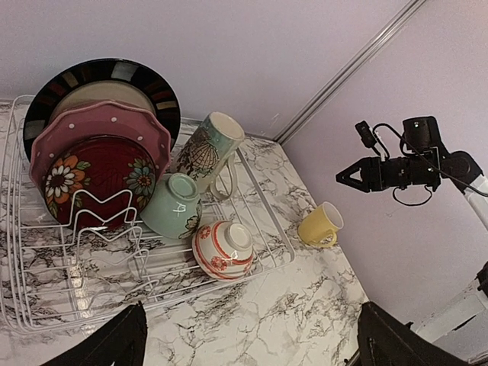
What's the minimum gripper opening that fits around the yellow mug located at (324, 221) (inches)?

Looks like 4.5 in.

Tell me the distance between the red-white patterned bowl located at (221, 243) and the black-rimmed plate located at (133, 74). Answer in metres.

~0.271 m

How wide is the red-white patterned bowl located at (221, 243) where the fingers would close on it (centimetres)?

9.6 cm, roughly.

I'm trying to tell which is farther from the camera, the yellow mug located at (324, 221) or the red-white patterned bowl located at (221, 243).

The yellow mug sits farther back.

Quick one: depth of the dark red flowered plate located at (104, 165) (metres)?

Around 0.292 m.

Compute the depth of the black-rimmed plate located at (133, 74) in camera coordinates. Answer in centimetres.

Roughly 26.6 cm.

